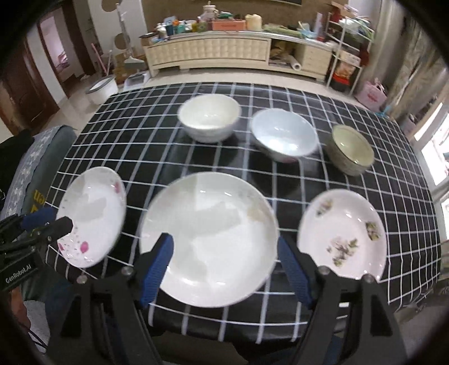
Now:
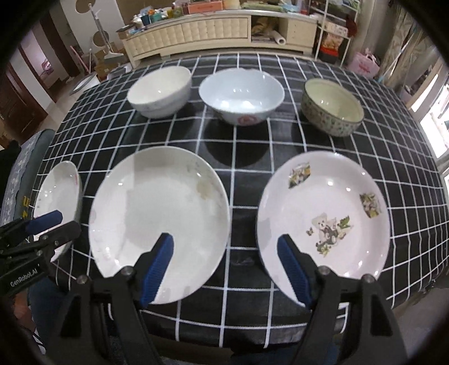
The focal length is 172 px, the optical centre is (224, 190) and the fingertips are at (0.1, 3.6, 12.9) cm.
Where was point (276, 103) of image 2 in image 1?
[310, 148]
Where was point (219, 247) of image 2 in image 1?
[266, 261]
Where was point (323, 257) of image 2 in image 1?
[337, 269]
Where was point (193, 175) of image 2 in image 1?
[245, 201]
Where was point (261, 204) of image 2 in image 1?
[299, 229]
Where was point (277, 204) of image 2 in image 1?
[309, 228]
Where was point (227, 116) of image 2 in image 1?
[275, 155]
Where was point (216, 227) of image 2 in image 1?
[264, 245]
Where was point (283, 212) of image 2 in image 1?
[312, 234]
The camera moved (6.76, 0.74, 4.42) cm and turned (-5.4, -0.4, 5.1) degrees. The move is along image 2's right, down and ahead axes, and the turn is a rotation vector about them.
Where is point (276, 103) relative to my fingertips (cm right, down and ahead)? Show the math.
Same point in image 1: (310, 148)
Lens distortion: too large to triangulate
Depth by eye ≈ 19.1 cm
Right of the camera ≈ 6.5 cm
Down from the camera ≈ -11.0 cm
Offset = (right, down, depth) − fingertips = (6.5, -11.0, 19.1) − (0.1, 3.6, 12.9) = (6.4, -14.6, 6.2) cm
Between the fingers? no
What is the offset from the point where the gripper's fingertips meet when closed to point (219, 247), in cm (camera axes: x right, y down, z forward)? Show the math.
Same point in image 1: (266, 261)
Lens distortion: too large to triangulate
Depth by eye ≈ 15.4 cm
Right of the camera ≈ -0.6 cm
Down from the camera ≈ 5.3 cm
Offset = (right, down, depth) − fingertips = (-0.6, 5.3, 15.4) − (0.1, 3.6, 12.9) = (-0.7, 1.7, 2.5) cm
Between the fingers? no
